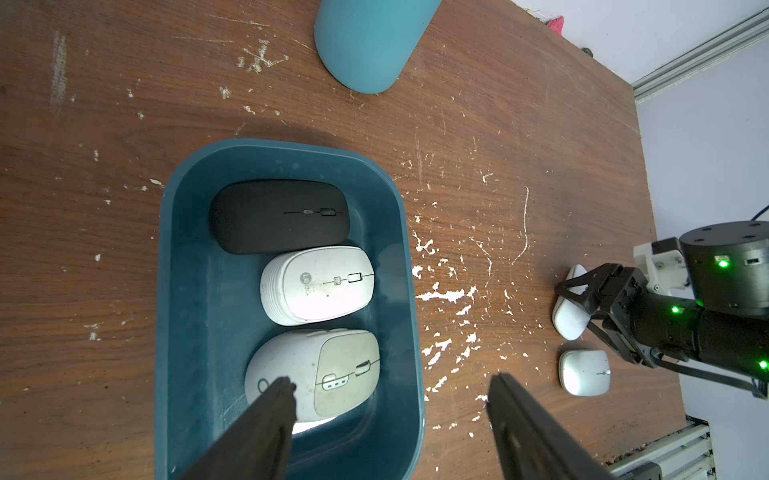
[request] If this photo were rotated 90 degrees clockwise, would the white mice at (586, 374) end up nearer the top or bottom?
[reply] bottom
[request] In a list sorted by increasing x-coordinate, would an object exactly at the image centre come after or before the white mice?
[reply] before
